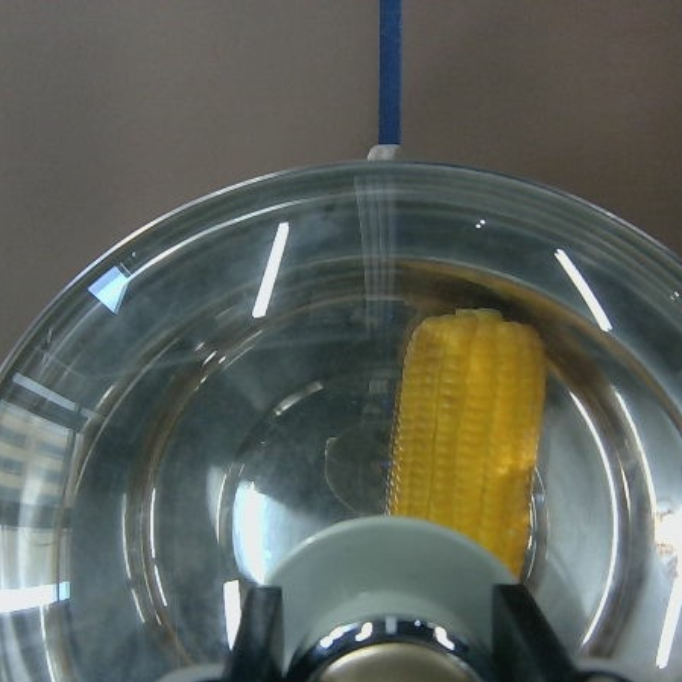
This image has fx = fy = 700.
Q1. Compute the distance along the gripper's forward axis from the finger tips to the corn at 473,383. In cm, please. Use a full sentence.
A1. The approach depth from the fingertips to the corn at 473,383 is about 7.5 centimetres.

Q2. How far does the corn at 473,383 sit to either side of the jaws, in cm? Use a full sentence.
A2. The side offset from the fingertips to the corn at 473,383 works out to 3.4 centimetres to the right.

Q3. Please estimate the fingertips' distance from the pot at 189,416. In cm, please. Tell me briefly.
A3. The pot at 189,416 lies roughly 11.7 centimetres from the fingertips.

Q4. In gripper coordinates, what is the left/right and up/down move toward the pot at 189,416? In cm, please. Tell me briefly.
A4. Shift 6.4 centimetres to the left and 3.2 centimetres up.

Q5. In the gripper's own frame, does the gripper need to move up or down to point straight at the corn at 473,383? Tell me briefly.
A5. It's up.

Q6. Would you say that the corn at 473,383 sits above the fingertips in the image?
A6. Yes.

